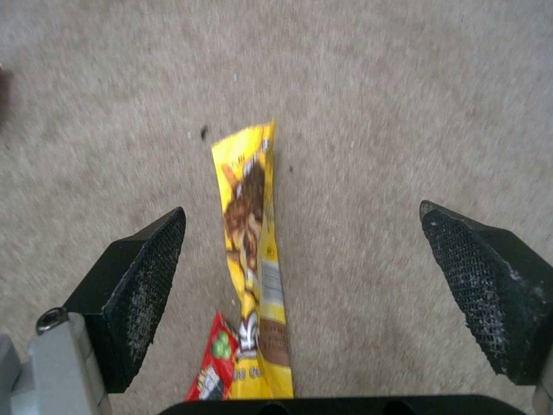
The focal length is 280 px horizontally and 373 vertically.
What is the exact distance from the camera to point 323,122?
33.1cm

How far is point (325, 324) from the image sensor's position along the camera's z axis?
244mm

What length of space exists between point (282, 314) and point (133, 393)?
0.120 metres

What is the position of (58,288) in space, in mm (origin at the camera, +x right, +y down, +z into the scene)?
(-182, 51, 236)

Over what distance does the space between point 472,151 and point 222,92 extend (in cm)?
30.1

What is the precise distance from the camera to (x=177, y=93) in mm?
328

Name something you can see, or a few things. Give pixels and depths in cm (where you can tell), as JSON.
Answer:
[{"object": "small red wrapper", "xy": [215, 362], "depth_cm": 21.0}, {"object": "yellow wrapper", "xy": [255, 231]}]

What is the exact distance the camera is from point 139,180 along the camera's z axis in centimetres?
28.2

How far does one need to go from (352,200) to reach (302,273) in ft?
0.271

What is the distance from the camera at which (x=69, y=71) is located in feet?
1.067

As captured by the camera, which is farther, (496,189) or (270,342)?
(496,189)

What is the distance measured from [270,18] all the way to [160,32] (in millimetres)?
146

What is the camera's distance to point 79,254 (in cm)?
24.8

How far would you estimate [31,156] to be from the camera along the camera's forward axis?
0.281 meters

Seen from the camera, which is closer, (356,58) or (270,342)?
(270,342)

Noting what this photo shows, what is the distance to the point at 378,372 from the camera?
232 mm

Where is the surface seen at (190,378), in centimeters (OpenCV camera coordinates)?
(-6.6, 9.9, 21.9)

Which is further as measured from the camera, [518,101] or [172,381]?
[518,101]
